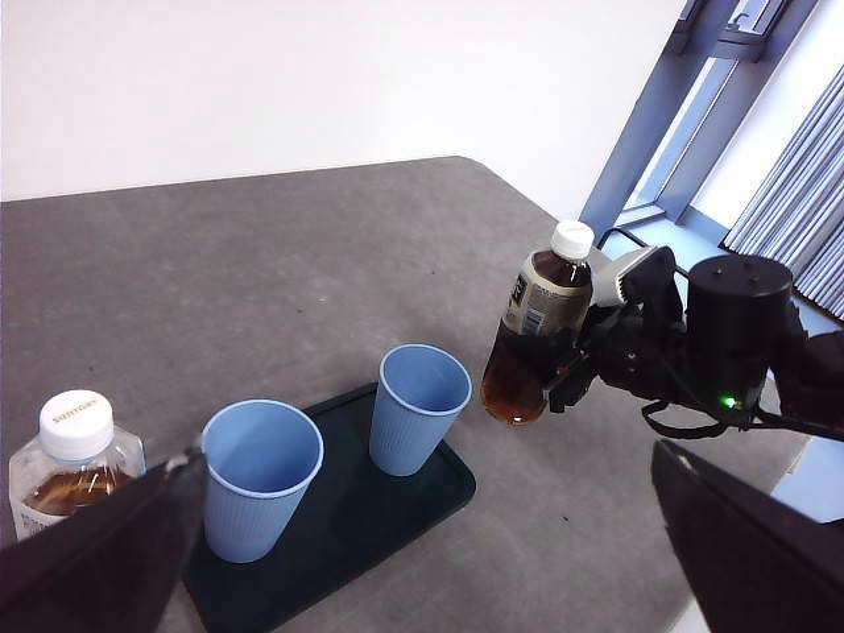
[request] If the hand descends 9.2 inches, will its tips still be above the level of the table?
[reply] yep
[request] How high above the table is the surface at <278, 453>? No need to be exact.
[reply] roughly 3 inches
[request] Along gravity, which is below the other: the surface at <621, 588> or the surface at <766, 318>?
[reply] the surface at <621, 588>
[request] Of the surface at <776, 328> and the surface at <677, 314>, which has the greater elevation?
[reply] the surface at <776, 328>
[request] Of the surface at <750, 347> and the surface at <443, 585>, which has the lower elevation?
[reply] the surface at <443, 585>
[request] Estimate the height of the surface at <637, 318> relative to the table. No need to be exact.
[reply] roughly 9 inches
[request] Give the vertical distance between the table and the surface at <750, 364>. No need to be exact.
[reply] roughly 10 inches
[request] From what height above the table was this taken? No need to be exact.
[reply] roughly 18 inches
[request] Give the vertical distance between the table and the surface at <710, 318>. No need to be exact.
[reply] roughly 11 inches
